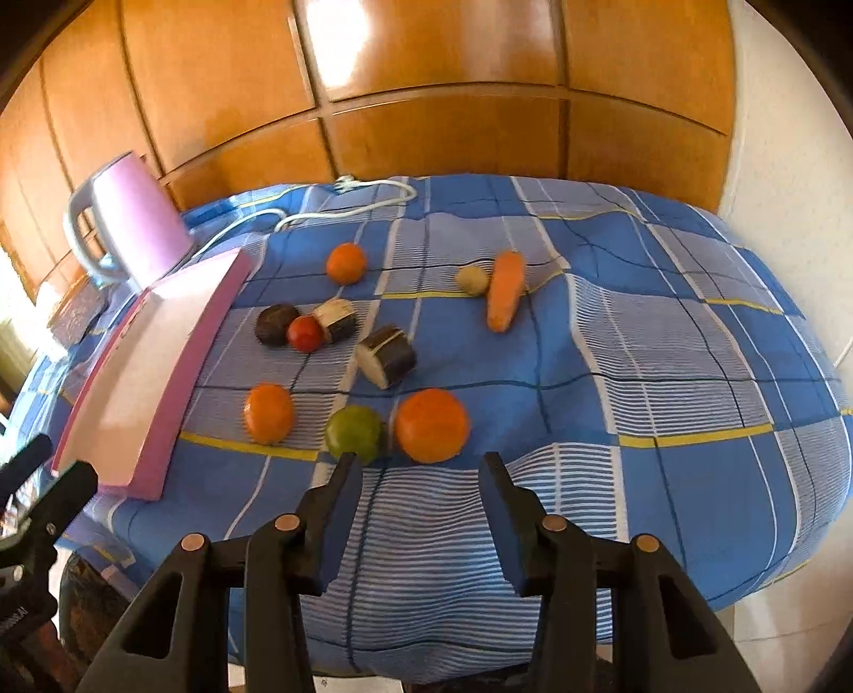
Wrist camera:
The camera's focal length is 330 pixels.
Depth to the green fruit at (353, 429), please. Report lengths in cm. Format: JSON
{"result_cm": 16.5}

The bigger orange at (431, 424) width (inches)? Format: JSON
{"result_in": 1.5}

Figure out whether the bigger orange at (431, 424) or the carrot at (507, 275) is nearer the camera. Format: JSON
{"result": "bigger orange"}

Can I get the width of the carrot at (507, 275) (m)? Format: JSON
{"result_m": 0.025}

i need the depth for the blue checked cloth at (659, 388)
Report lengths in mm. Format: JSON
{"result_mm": 180}

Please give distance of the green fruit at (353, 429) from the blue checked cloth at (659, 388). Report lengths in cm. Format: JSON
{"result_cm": 19.9}

